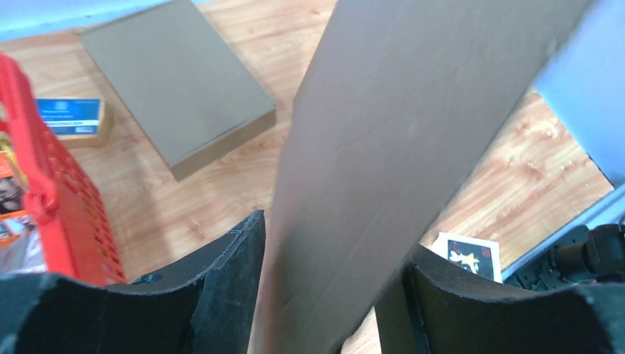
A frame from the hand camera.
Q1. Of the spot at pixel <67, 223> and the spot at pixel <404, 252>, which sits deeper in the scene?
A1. Farther: the spot at pixel <67, 223>

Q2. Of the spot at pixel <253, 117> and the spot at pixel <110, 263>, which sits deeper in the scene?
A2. Farther: the spot at pixel <253, 117>

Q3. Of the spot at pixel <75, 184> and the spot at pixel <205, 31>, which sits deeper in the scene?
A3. Farther: the spot at pixel <205, 31>

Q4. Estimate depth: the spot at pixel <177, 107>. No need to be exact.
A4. The depth is 46 cm.

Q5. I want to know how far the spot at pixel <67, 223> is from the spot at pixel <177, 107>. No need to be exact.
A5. ~27 cm

